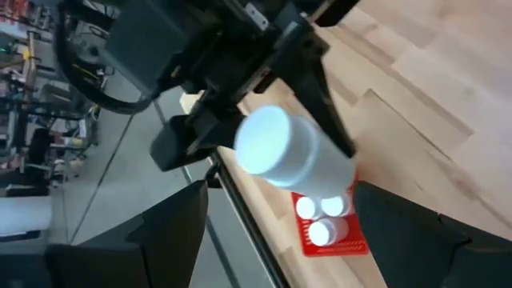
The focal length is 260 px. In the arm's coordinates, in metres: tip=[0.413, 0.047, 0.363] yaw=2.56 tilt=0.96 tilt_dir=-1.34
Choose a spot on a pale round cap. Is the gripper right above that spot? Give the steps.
Pale round cap: at (264, 133)
Going straight down, the gripper lands at: (454, 204)
Offset right in the image ~ -0.013 m
Offset up in the image ~ 0.030 m
Image right, in the arm's axes = (cos(yaw), sin(yaw)) = (cos(2.56), sin(2.56)) = (-0.836, 0.549)
Image up, in the arm's axes = (-sin(yaw), cos(yaw)) = (-0.549, -0.836)
Move = offset right * image right + offset up * image up = -0.013 * (-0.836, 0.549) + 0.030 * (-0.549, -0.836) = (-0.006, -0.032) m
Target = tip + move = (0.413, 0.047) + (-0.006, -0.032) = (0.407, 0.015) m
Distance to move = sqrt((-0.006)**2 + (-0.032)**2) = 0.033 m
Lined up (within 0.02 m)? 0.033 >= 0.02, so no
